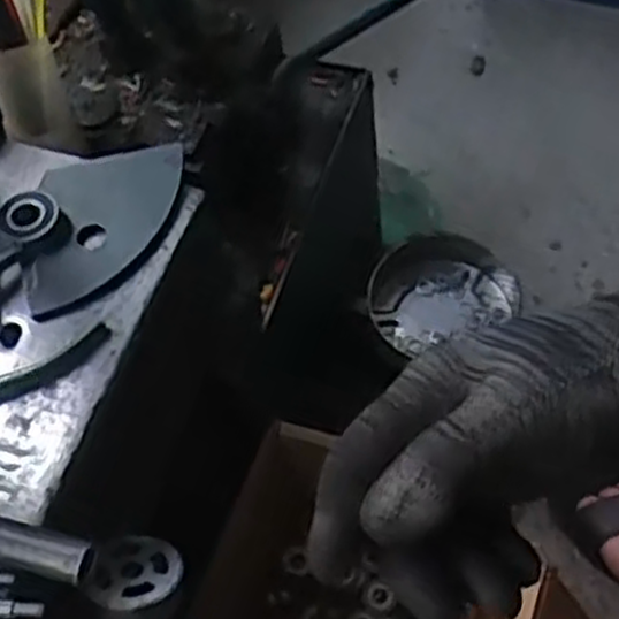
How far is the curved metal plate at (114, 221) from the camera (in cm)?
50.2
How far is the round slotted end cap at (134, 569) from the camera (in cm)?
48.7
